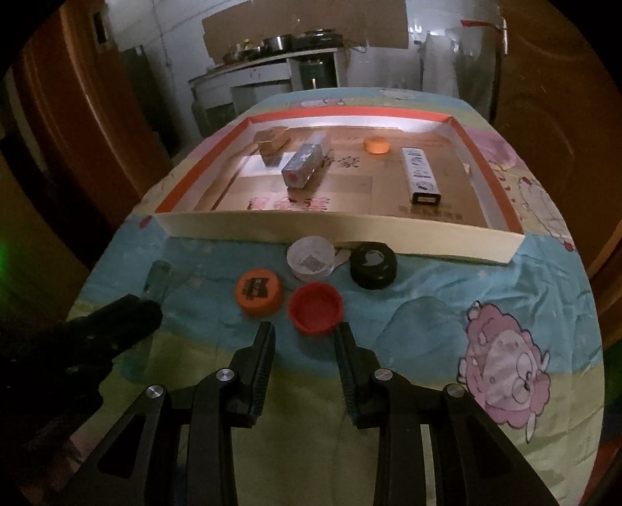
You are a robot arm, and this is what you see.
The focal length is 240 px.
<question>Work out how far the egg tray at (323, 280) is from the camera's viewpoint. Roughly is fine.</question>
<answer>This photo doesn't show any egg tray.</answer>
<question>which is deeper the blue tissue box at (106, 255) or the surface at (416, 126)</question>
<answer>There isn't a blue tissue box in this view.</answer>
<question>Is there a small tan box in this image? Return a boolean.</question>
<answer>true</answer>
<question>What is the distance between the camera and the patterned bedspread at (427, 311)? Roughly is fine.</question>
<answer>5 in</answer>
